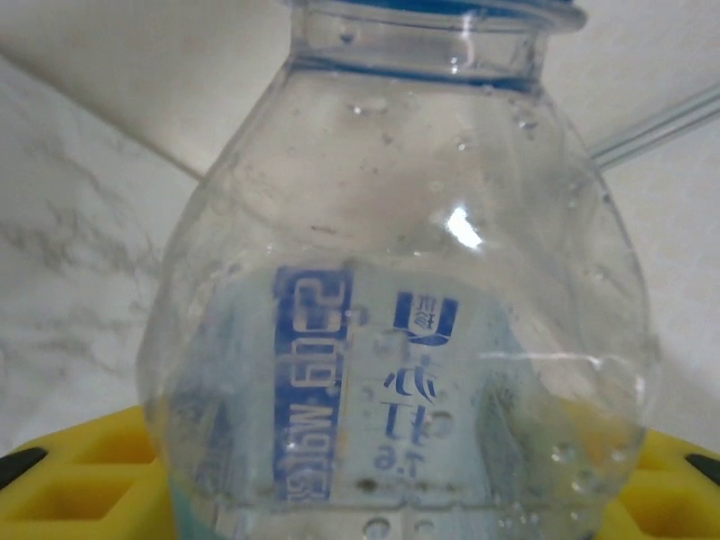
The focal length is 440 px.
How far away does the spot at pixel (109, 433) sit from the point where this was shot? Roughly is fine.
Around 7 centimetres

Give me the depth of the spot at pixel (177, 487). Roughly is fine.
Around 6 centimetres

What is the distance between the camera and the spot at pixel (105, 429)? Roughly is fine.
Around 7 centimetres

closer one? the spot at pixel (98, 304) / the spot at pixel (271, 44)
The spot at pixel (98, 304)

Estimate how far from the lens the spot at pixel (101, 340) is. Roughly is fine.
Around 34 centimetres

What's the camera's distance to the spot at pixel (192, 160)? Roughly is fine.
Around 53 centimetres

